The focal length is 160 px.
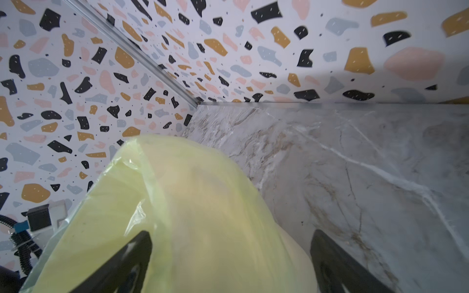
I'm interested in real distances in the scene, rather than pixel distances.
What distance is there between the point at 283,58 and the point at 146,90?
1.824 feet

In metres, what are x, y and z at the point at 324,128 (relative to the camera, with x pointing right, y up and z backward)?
(0.188, 0.030, -0.330)

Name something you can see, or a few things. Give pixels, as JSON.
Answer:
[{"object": "cream bin", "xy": [178, 215]}]

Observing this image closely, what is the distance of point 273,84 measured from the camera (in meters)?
0.416

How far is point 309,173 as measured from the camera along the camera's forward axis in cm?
31.1

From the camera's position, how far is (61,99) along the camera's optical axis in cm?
52.3

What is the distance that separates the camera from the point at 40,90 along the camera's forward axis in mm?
491

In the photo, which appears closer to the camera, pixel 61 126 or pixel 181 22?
pixel 181 22

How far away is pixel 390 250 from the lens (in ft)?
0.680

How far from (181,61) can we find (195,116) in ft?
0.736

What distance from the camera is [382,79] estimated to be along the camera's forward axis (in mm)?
270

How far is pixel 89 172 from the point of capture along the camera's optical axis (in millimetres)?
601

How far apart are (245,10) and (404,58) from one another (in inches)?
9.72

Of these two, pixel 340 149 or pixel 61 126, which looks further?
pixel 61 126

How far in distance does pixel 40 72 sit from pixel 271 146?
2.276 feet

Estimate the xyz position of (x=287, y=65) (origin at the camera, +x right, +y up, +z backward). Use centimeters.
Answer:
(11.8, 15.6, -34.0)

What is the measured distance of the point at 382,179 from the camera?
24.2 centimetres

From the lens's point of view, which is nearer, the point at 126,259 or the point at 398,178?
the point at 126,259
